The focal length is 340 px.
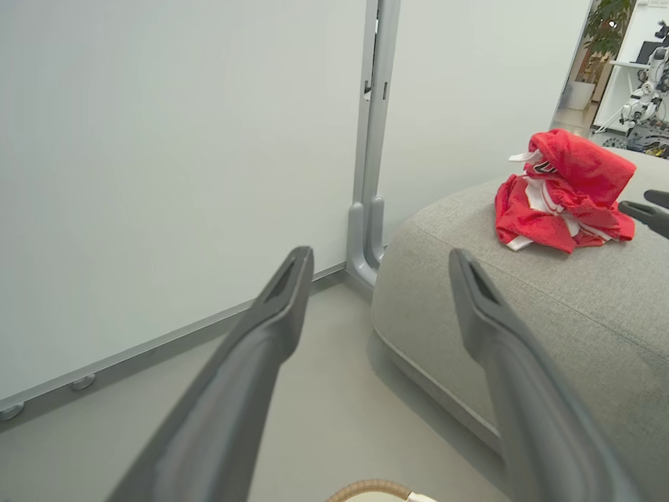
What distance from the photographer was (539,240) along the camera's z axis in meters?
0.40

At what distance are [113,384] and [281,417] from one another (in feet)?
0.86

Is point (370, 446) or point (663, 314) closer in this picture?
point (663, 314)

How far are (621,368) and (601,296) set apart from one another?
0.08 metres

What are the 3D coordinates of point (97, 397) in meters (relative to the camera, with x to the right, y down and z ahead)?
(-0.347, 0.216, 0.534)

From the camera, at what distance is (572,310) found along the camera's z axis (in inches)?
13.71

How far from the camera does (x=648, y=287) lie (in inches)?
13.54

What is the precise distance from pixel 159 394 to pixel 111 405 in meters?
0.06

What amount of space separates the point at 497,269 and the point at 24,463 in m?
0.63

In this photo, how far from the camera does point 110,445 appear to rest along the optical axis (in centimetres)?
48.0

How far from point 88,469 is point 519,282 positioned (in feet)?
1.90

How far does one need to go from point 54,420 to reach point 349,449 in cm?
41.3

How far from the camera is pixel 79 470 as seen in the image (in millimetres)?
447

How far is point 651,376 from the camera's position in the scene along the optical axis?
0.29 m

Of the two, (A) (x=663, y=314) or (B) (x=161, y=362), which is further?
(B) (x=161, y=362)

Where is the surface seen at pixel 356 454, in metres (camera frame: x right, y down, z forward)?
(0.033, 0.304, 0.514)

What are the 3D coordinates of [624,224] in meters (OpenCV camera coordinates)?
(0.375, -0.033, 0.400)

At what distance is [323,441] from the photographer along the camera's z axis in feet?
1.72

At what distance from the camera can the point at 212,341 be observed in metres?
0.66

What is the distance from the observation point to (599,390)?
0.32m
